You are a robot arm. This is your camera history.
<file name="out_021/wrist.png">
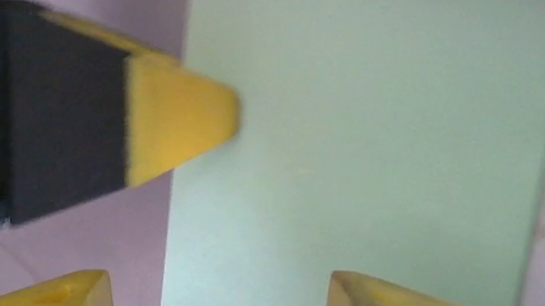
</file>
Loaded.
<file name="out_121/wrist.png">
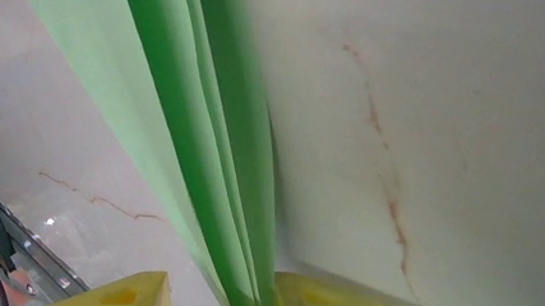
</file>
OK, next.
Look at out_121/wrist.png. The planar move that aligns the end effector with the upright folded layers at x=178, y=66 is 7 mm to the left and 42 mm up.
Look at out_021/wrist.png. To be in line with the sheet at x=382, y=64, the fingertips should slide 47 mm to the right.
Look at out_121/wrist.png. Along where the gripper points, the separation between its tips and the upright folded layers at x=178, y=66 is 11 mm.
